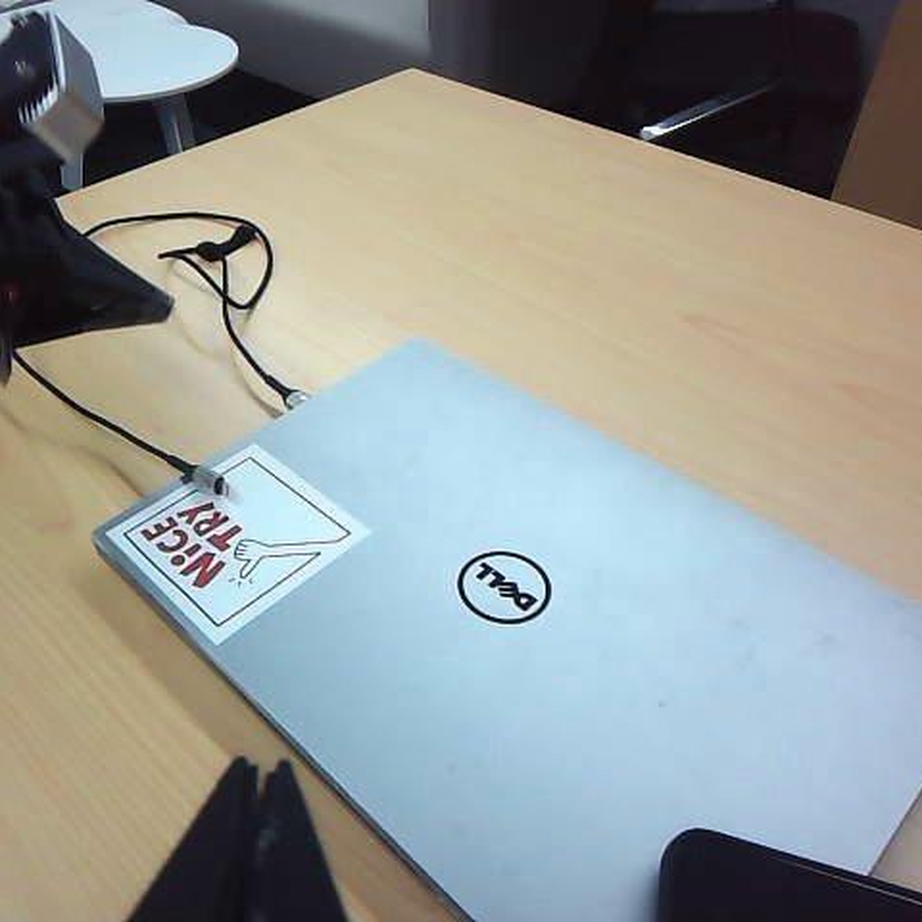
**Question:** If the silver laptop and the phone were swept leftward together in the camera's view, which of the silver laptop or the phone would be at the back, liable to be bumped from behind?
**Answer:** the phone

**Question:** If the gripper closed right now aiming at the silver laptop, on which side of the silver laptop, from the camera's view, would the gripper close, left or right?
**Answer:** left

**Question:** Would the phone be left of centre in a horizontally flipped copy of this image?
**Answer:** yes

